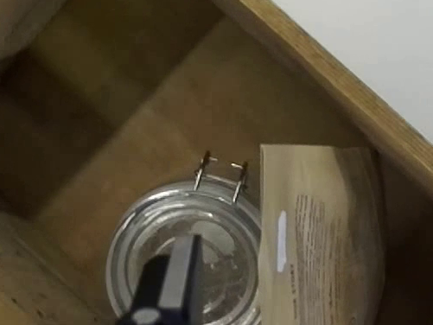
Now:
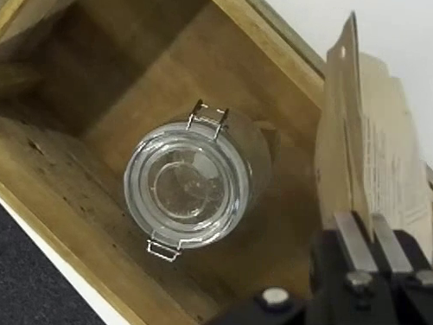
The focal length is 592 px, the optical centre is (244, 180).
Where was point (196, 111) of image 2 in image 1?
[204, 166]
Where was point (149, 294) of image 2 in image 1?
out of view
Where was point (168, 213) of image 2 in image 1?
hidden
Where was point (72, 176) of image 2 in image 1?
[23, 270]
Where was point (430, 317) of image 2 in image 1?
on the gripper
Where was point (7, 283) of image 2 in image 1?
out of view
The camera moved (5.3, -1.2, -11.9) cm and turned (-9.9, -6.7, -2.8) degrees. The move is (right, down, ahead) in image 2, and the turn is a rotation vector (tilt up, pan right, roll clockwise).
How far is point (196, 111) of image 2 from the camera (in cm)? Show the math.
In image 1: (204, 166)
Lens distortion: small
Without the rotation = (204, 166) rotated by (9.9, 6.7, 2.8) degrees = (277, 62)
Parallax in x = 277 - 196 = 81 px
Pixels from centre = 277 - 244 = 33 px
Depth = (focal length · move right - pixels from centre · move ahead) / parallax = (592 · 5.3 - 33 · (-11.9)) / 81 = (3137.6 - (-392.7)) / 81 = 3530.3 / 81 = 43.6 cm
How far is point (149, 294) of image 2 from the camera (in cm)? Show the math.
In image 1: out of view, so can't triangulate
Estimated depth ≈ 46.0 cm
